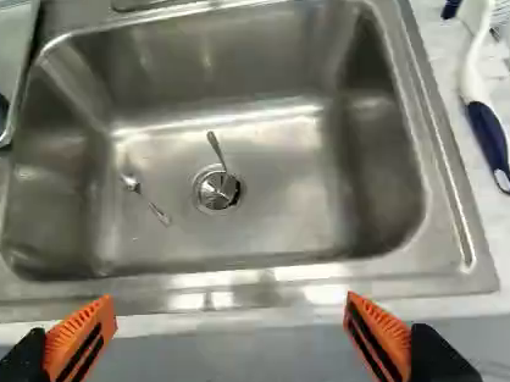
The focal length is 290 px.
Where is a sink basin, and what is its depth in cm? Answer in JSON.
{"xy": [306, 76], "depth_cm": 53.2}
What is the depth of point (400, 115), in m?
0.37
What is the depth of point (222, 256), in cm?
53.2
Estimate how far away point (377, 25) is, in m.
0.41
